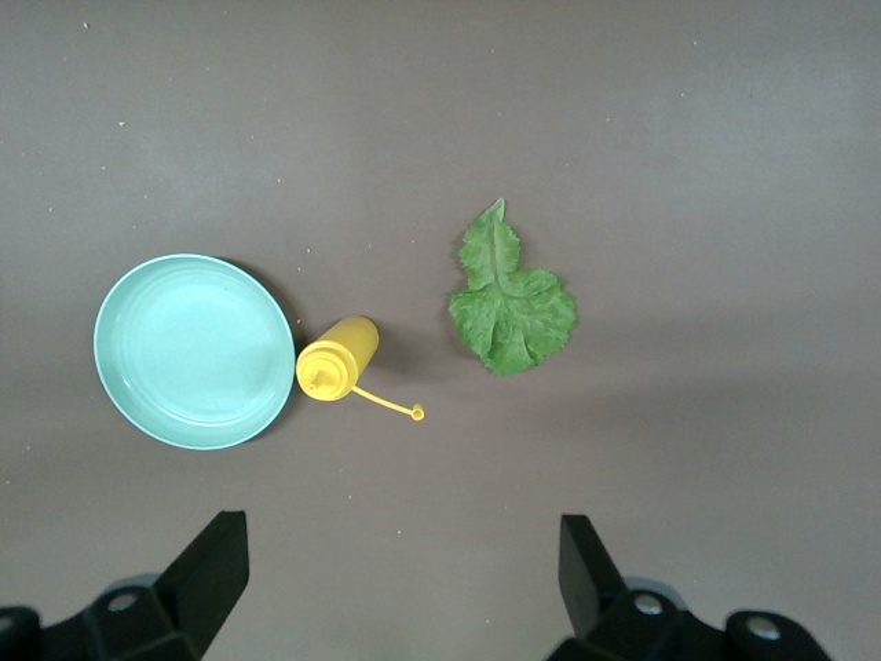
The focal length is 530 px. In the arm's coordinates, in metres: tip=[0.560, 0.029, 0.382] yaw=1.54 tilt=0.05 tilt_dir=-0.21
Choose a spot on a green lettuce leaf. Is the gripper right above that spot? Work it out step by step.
Green lettuce leaf: at (515, 317)
Spot straight below the gripper: (433, 329)
Error right in the image ≈ 0.083 m
Error up in the image ≈ 0.014 m
Image right, in the arm's axes = (cos(yaw), sin(yaw)) = (cos(1.54), sin(1.54)) = (0.031, 1.000)
Image up, in the arm's axes = (-sin(yaw), cos(yaw)) = (-1.000, 0.031)
Move = error right × image right + error up × image up = 0.083 × (0.031, 1.000) + 0.014 × (-1.000, 0.031) = (-0.011, 0.083) m
Goal = tip + move = (0.560, 0.029) + (-0.011, 0.083) = (0.549, 0.112) m
Length of the move = √((-0.011)² + 0.083²) = 0.084 m
Lined up (within 0.02 m)? 0.084 ≥ 0.02, so no
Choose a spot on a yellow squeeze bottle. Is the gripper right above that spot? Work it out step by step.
Yellow squeeze bottle: at (332, 364)
Spot straight below the gripper: (433, 329)
Error right in the image ≈ -0.071 m
Error up in the image ≈ -0.001 m
Image right, in the arm's axes = (cos(yaw), sin(yaw)) = (cos(1.54), sin(1.54)) = (0.031, 1.000)
Image up, in the arm's axes = (-sin(yaw), cos(yaw)) = (-1.000, 0.031)
Move = error right × image right + error up × image up = -0.071 × (0.031, 1.000) + (-0.001) × (-1.000, 0.031) = (-0.001, -0.071) m
Goal = tip + move = (0.560, 0.029) + (-0.001, -0.071) = (0.559, -0.042) m
Length of the move = √((-0.001)² + (-0.071)²) = 0.071 m
Lined up (within 0.02 m)? 0.071 ≥ 0.02, so no
